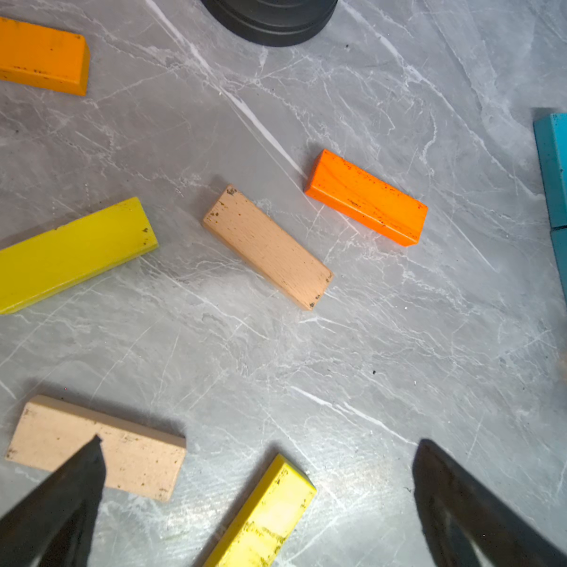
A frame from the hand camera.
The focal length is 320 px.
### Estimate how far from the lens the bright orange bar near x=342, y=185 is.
Somewhere near 8.6 in.

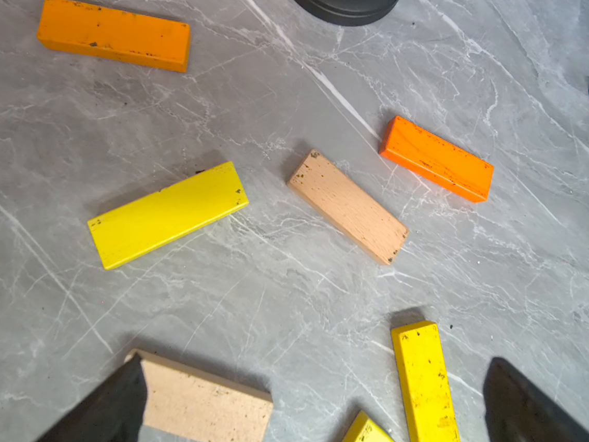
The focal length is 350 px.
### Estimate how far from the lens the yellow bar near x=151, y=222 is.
Somewhere near 8.2 in.

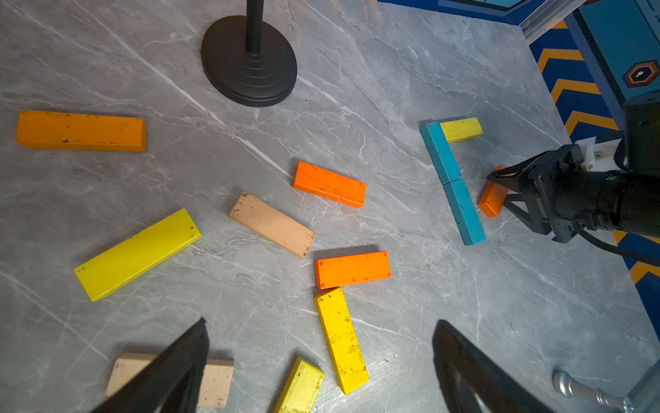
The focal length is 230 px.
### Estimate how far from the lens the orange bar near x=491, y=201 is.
Somewhere near 14.3 in.

